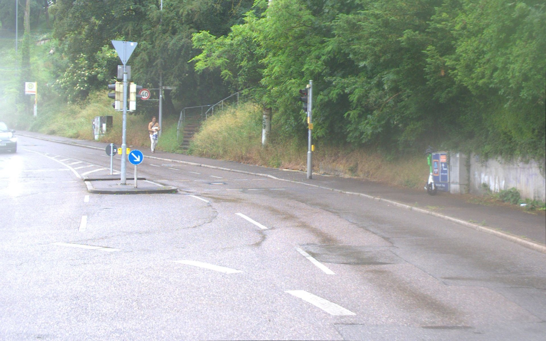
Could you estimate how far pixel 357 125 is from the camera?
32.9m

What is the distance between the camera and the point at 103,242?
1542 cm

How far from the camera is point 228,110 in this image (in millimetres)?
47643

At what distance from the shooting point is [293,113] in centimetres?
3727

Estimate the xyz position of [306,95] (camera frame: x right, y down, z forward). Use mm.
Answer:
(1374, -2753, 37752)

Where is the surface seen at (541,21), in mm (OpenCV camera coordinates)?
(5134, -2752, 18548)

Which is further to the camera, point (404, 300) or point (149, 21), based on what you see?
point (149, 21)

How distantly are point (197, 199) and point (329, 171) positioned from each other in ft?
39.2

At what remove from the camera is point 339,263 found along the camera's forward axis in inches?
522

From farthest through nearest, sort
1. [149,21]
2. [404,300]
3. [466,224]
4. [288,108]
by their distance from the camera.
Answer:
[149,21] → [288,108] → [466,224] → [404,300]

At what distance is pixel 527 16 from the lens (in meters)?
18.9

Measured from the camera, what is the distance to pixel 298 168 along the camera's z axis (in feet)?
122

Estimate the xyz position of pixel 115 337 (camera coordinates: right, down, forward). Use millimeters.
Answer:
(-1315, 1427, 8216)

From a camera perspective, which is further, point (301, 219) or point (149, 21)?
point (149, 21)

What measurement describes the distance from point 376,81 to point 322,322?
22.4 m

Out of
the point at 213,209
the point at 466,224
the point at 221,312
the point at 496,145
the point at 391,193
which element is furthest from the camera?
the point at 391,193

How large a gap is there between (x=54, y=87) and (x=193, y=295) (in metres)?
67.0

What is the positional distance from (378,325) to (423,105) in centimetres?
1822

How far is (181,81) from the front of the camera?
5100 centimetres

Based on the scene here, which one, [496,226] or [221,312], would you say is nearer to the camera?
[221,312]

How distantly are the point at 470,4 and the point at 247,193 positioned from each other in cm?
811

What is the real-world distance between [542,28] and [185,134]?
104 ft

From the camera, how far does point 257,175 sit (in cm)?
3476
